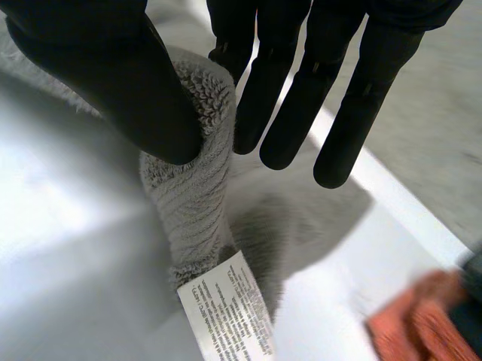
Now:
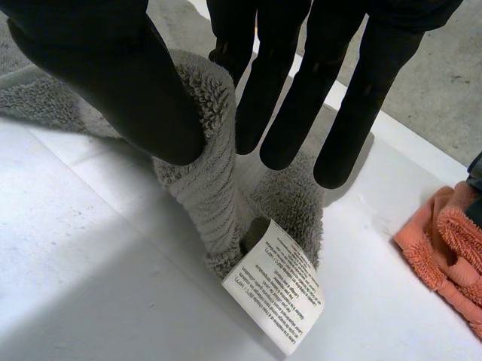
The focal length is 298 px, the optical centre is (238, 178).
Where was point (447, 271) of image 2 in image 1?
out of view
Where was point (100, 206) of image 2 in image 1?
[54, 231]
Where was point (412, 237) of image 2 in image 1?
[386, 325]
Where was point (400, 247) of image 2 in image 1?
[371, 333]
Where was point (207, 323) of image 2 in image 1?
out of view
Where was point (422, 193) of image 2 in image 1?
[411, 273]
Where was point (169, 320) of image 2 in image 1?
out of view
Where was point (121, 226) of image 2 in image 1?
[69, 258]
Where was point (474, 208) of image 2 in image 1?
[457, 310]
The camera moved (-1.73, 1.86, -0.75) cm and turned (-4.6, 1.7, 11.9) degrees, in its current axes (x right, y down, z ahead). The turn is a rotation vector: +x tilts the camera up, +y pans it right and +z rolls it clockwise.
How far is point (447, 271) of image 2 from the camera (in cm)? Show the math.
In image 1: out of view, so can't triangulate
Depth ≈ 21.0 cm
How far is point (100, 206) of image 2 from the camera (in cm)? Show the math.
In image 1: (54, 231)
Lens distortion: small
Corrected for the turn = (54, 231) rotated by (4.6, -1.7, -11.9) degrees = (57, 245)
Shift in x = 57 - 100 = -43 px
Pixels from centre = 57 - 238 = -181 px
Depth = (focal length × move right - pixels from centre × move ahead) / shift = (298 × (-1.73) - (-181) × (-0.75)) / (-43) = (-515.54 - 135.75) / (-43) = -651.29 / (-43) = 15.1 cm
